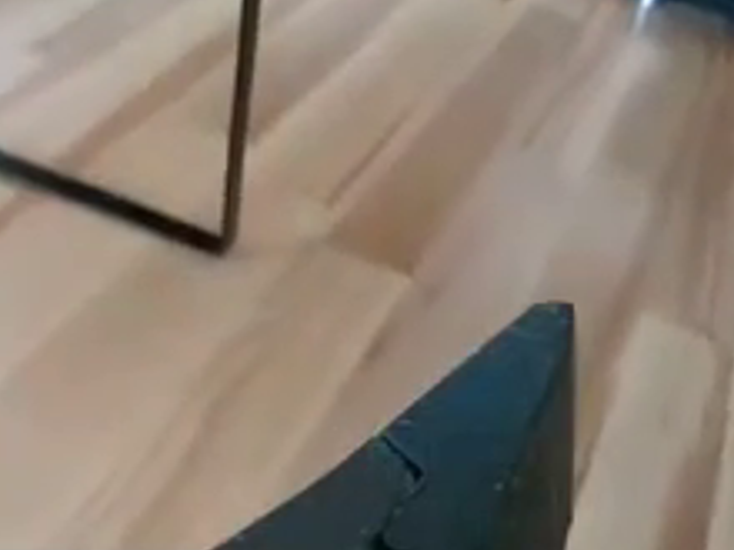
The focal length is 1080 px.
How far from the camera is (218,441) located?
1.174 feet

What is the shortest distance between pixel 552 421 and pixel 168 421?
290 mm

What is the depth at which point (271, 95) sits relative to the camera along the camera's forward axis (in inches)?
20.59

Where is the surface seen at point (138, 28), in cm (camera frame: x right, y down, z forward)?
(-10.7, -12.0, 54.9)

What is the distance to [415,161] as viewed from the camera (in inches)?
19.66

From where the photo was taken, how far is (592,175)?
515 mm

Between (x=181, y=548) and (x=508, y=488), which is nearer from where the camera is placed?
(x=508, y=488)

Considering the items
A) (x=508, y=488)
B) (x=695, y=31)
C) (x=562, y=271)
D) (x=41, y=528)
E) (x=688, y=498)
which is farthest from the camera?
(x=695, y=31)

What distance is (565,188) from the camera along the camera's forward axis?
0.503 metres

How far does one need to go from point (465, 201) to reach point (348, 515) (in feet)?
1.367

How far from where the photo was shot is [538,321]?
0.331 feet

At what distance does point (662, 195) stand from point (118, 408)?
0.274 m

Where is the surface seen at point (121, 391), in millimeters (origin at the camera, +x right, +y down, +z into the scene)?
(-74, 35, 369)

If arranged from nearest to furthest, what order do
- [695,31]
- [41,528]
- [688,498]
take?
[41,528], [688,498], [695,31]

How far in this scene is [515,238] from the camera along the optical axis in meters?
0.465

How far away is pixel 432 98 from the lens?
0.546 meters

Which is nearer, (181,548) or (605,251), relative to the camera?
(181,548)

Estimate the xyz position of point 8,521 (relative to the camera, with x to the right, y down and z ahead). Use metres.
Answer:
(-0.093, 0.065, 0.327)

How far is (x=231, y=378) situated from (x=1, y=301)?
0.080 metres

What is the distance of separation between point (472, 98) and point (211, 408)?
0.818 feet

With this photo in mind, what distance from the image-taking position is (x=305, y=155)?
0.488m

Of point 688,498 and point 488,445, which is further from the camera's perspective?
point 688,498

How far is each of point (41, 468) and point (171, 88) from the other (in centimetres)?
22.0
